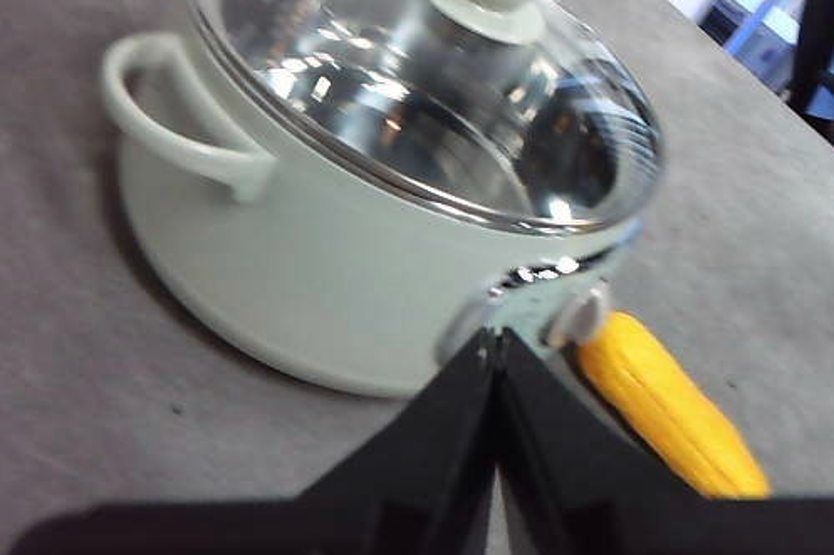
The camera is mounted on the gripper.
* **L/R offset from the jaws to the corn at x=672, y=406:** right 3.8 inches
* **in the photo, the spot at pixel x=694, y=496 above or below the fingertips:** below
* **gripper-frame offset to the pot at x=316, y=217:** left 2.6 inches, down 1.3 inches, forward 6.1 inches
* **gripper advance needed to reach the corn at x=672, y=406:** 9.8 inches
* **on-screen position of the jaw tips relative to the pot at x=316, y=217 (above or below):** below
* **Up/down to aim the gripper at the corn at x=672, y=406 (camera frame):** down
